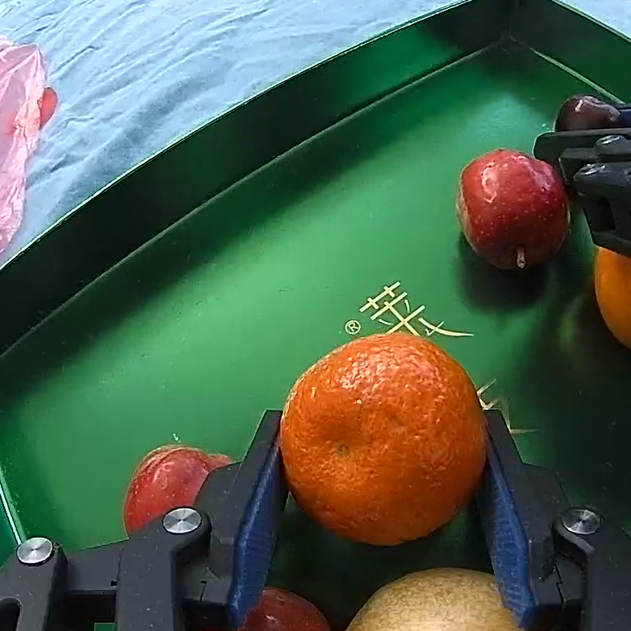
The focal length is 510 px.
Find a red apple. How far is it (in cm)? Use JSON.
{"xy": [510, 196], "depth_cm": 13.5}
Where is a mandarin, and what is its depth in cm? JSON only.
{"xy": [381, 431], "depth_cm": 8.8}
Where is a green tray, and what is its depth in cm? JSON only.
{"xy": [299, 226], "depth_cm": 17.1}
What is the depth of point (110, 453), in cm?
13.5
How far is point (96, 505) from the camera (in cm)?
12.6
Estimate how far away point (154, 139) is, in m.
0.202
